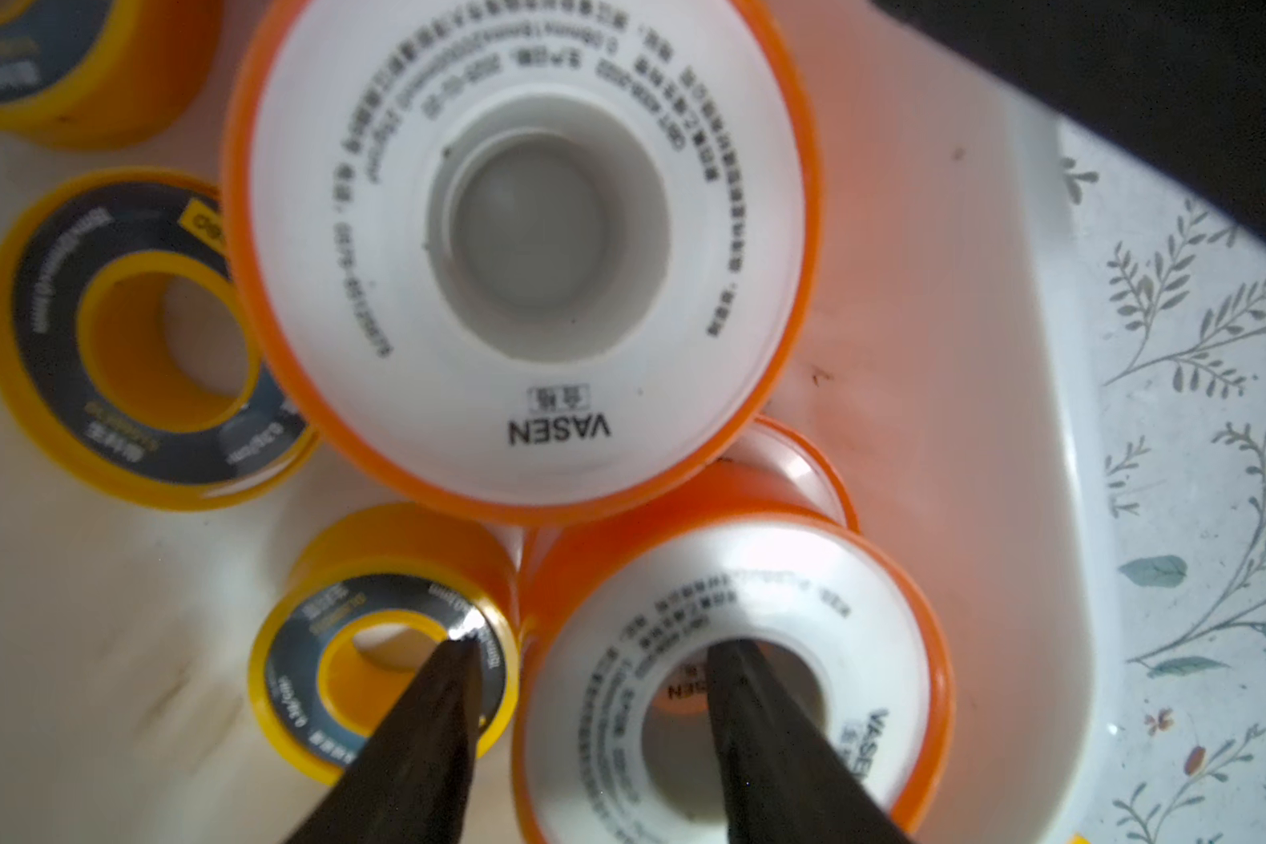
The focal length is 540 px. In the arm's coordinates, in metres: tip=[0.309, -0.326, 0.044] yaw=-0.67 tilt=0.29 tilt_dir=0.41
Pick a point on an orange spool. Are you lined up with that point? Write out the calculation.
Orange spool: pixel (793, 617)
Going straight down, the gripper lands at: (610, 666)
Error right in the image ≈ 0.026 m
Error up in the image ≈ 0.018 m
Image right, in the arm's axes = (cos(yaw), sin(yaw)) = (cos(-0.67), sin(-0.67)) = (0.784, -0.621)
Image up, in the arm's axes = (-sin(yaw), cos(yaw)) = (0.621, 0.784)
Move = error right · image right + error up · image up = 0.026 · (0.784, -0.621) + 0.018 · (0.621, 0.784) = (0.032, -0.002) m
New position = tip + move = (0.309, -0.326) + (0.032, -0.002) = (0.341, -0.328) m
Length of the move = √(0.032² + (-0.002)²) = 0.032 m
Lined up (within 0.02 m)? 0.032 ≥ 0.02, so no
